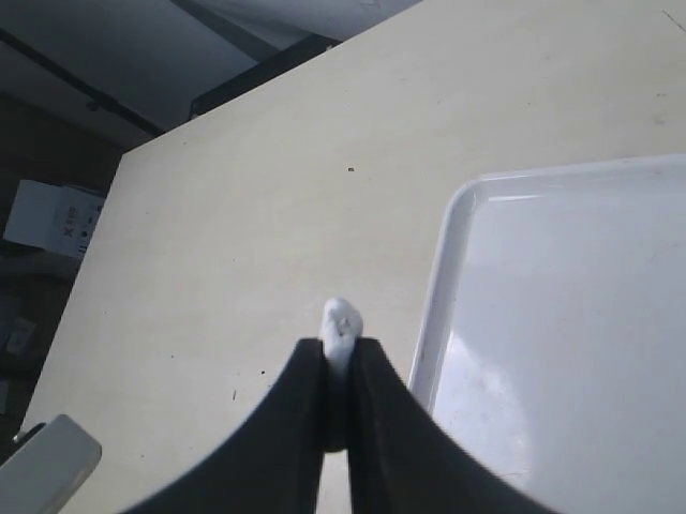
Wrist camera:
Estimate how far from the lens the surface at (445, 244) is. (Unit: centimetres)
39 centimetres from the camera.

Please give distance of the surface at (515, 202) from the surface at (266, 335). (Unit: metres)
Just about 0.27 metres.

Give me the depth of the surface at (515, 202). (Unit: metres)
I'd say 0.37 metres.

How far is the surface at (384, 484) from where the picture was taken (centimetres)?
I'd estimate 6 centimetres.

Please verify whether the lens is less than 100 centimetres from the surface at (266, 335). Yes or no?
Yes.

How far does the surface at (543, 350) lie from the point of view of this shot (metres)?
Its depth is about 0.31 metres.

